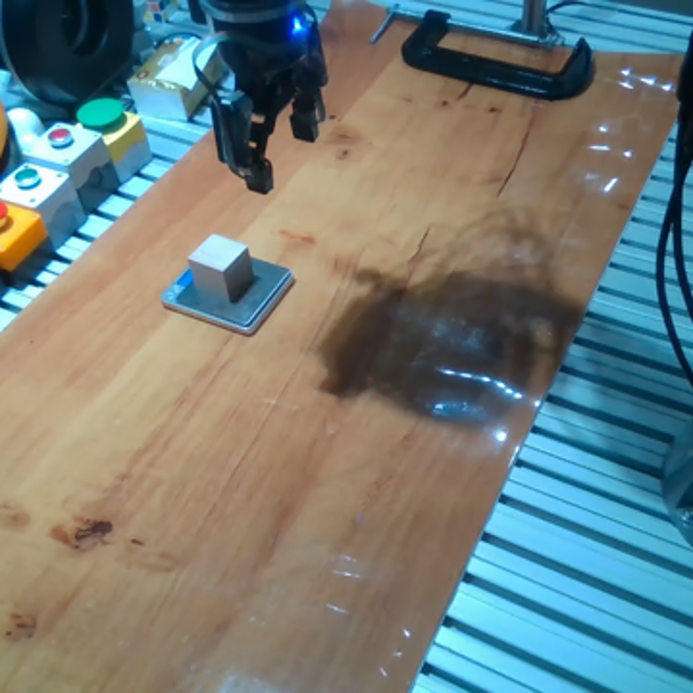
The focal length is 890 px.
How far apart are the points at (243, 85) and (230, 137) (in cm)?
4.5
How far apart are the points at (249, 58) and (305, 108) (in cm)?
12.4
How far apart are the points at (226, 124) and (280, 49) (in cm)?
7.6
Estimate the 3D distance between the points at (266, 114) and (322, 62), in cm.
9.7
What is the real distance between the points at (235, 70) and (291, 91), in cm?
6.9
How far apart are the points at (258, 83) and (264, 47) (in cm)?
3.7
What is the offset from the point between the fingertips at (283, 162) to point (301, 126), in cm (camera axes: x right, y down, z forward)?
1.5, -3.9, 1.6
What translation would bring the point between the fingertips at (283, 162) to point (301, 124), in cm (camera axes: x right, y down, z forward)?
1.5, -4.0, 1.4
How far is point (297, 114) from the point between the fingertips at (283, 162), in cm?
5.0
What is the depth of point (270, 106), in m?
0.76
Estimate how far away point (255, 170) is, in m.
0.79
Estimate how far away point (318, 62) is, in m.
0.82
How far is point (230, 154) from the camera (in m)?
0.77
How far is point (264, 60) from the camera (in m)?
0.72
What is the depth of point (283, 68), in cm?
73.3
